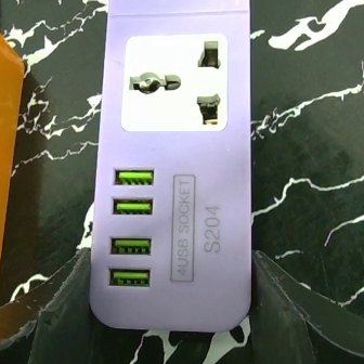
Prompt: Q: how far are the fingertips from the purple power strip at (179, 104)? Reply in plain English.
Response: Something like 0.054 metres.

